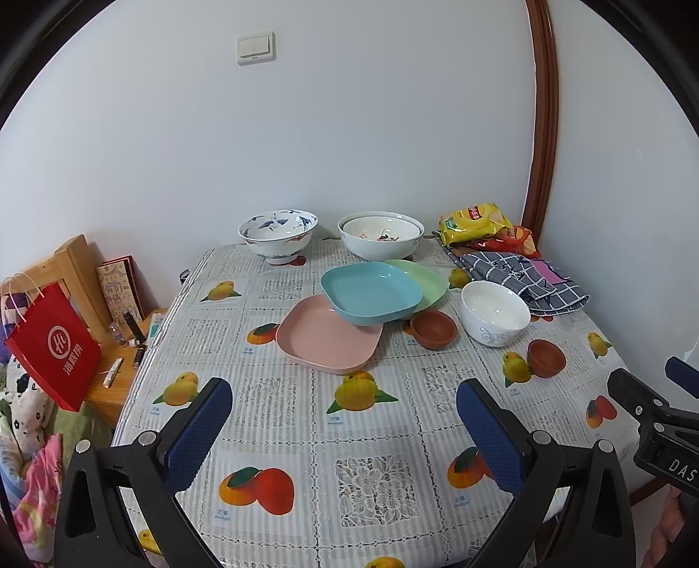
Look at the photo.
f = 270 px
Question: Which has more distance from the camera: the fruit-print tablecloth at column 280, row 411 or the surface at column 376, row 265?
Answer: the surface at column 376, row 265

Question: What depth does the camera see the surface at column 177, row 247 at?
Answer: 65.5 cm

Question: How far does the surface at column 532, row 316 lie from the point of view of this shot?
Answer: 42.5 cm

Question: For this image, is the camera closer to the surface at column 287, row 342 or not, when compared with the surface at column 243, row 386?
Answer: no

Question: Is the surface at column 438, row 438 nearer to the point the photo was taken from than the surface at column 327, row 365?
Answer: yes

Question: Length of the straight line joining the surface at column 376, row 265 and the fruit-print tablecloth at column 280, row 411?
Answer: 28.5 cm

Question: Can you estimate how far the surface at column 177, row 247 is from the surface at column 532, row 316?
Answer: 89.3 cm

